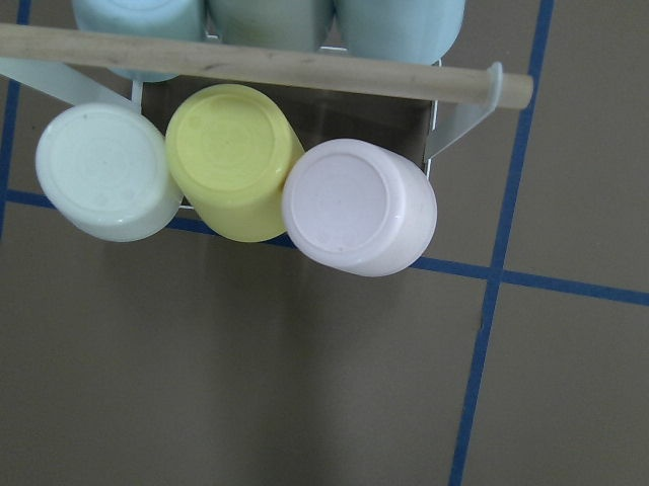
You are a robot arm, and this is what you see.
Prompt: Who's farther from the camera here, the point at (547,258) or the point at (402,64)?
Response: The point at (547,258) is further.

Prompt: Distance from camera: which is greater, the point at (284,362) or the point at (175,161)?
Response: The point at (284,362), I'd say.

Prompt: Checking: how far is the point at (118,344) from my camera right now? Answer in cm.
Response: Depth: 38.0 centimetres.

